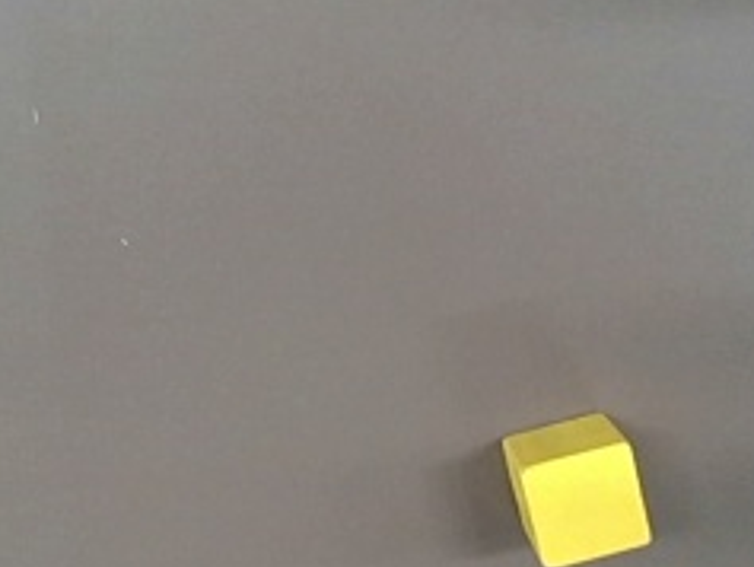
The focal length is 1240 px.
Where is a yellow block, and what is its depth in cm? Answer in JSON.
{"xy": [571, 473], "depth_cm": 52.5}
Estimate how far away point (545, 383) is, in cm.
56.6
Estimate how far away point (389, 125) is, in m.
0.54
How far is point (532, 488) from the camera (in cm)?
52.6
